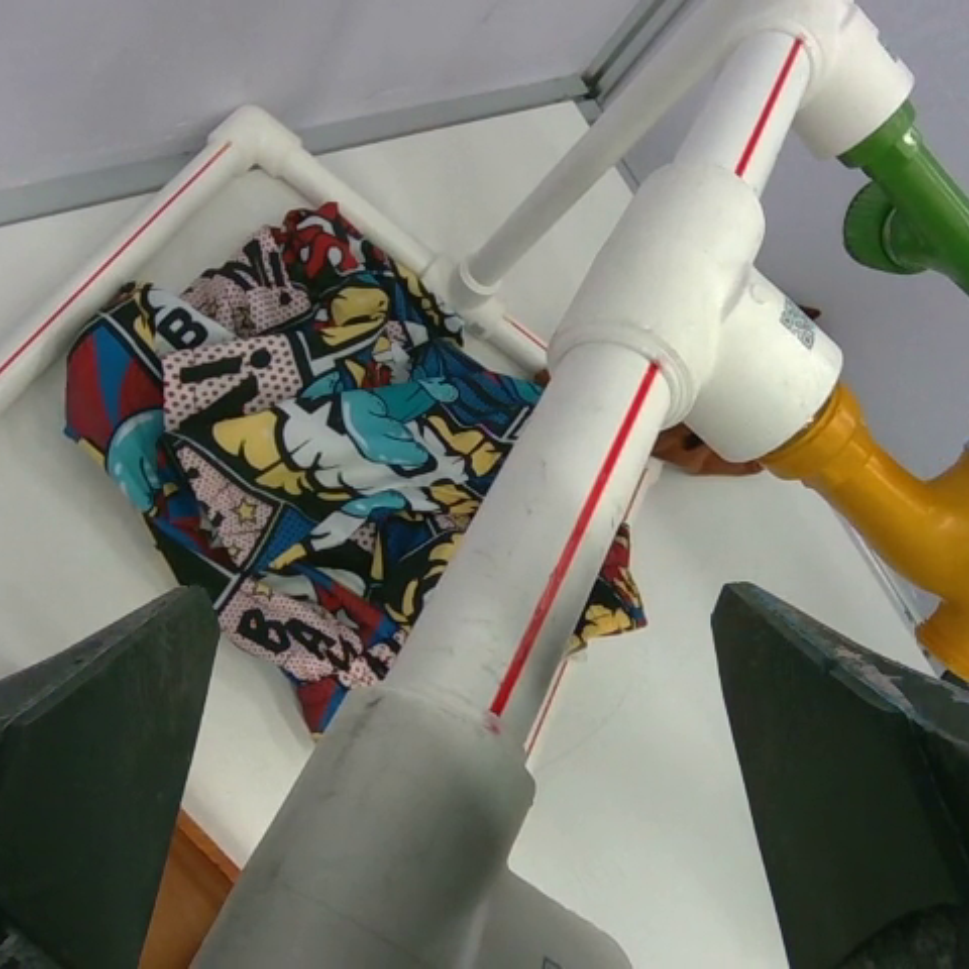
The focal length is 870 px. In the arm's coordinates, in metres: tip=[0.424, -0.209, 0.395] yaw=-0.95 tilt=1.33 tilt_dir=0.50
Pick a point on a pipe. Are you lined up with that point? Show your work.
Pipe: pixel (499, 620)
Where the gripper would land if lowered vertically: (461, 595)
Offset right in the picture ~ 0.002 m
Offset up in the picture ~ -0.008 m
Picture right, in the arm's axes = (cos(yaw), sin(yaw)) = (cos(-0.95), sin(-0.95)) = (0.582, -0.813)
Picture up, in the arm's axes = (-sin(yaw), cos(yaw)) = (0.813, 0.582)
Move = offset right * picture right + offset up * picture up = 0.002 * (0.582, -0.813) + (-0.008) * (0.813, 0.582) = (-0.005, -0.006) m
Goal = tip + move = (0.424, -0.209) + (-0.005, -0.006) = (0.419, -0.215) m
Distance to move = sqrt((-0.005)**2 + (-0.006)**2) = 0.008 m
Lined up (within 0.02 m)? 0.008 < 0.02, so yes
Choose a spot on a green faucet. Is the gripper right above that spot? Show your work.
Green faucet: pixel (915, 227)
Where the gripper would land if lowered vertically: (461, 595)
Offset right in the picture ~ 0.192 m
Offset up in the picture ~ 0.169 m
Picture right, in the arm's axes = (cos(yaw), sin(yaw)) = (cos(-0.95), sin(-0.95)) = (0.582, -0.813)
Picture up, in the arm's axes = (-sin(yaw), cos(yaw)) = (0.813, 0.582)
Move = offset right * picture right + offset up * picture up = 0.192 * (0.582, -0.813) + 0.169 * (0.813, 0.582) = (0.249, -0.058) m
Goal = tip + move = (0.424, -0.209) + (0.249, -0.058) = (0.673, -0.267) m
Distance to move = sqrt(0.249**2 + (-0.058)**2) = 0.256 m
Lined up (within 0.02 m)? 0.256 >= 0.02, so no
